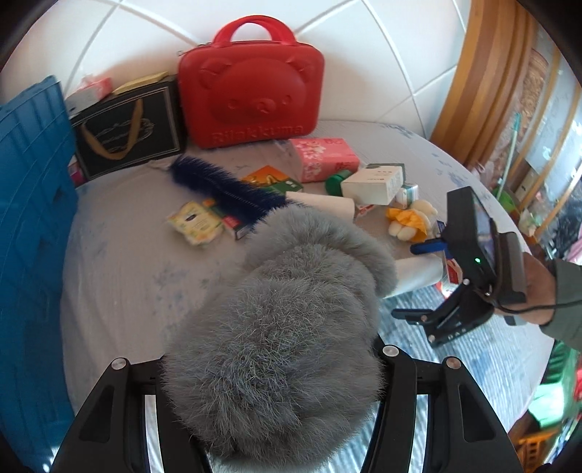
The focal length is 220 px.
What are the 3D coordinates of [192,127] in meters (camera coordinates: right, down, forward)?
(-0.191, -0.245, 0.378)

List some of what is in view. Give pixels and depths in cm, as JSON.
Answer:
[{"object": "grey fluffy toy", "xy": [284, 328], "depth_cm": 5.8}]

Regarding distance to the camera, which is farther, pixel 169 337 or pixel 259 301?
pixel 169 337

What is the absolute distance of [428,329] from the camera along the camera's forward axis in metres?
0.191

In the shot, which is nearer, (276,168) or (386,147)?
(276,168)

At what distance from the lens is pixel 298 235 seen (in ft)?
0.301

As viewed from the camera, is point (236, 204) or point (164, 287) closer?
point (164, 287)

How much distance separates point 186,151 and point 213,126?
10.7cm

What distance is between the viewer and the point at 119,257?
0.915ft

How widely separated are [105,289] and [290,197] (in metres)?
0.309

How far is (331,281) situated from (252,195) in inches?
10.43

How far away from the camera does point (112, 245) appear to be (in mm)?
290

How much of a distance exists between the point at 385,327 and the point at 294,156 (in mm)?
327

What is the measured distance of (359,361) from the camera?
6.0cm

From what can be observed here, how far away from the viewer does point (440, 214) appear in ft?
1.295

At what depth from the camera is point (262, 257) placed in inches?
3.53

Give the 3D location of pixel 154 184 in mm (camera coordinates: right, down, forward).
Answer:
(-263, -126, 377)

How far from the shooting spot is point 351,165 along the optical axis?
384 mm
